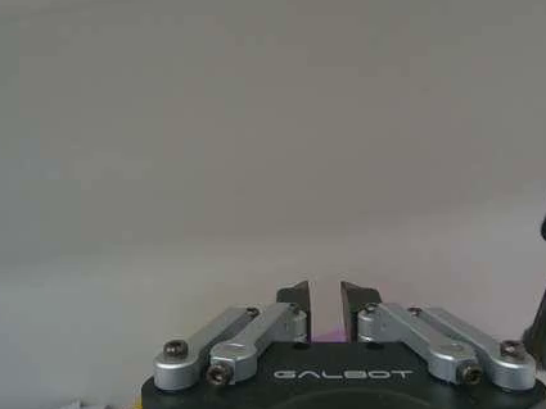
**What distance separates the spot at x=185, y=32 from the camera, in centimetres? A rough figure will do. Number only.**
37

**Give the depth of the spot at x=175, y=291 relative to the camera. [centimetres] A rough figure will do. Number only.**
43

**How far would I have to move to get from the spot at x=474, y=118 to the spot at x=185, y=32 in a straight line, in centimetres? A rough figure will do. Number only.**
23

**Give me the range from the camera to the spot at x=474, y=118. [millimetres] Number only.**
369

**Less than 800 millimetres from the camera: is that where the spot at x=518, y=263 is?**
Yes.

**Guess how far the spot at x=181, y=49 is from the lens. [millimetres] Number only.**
371

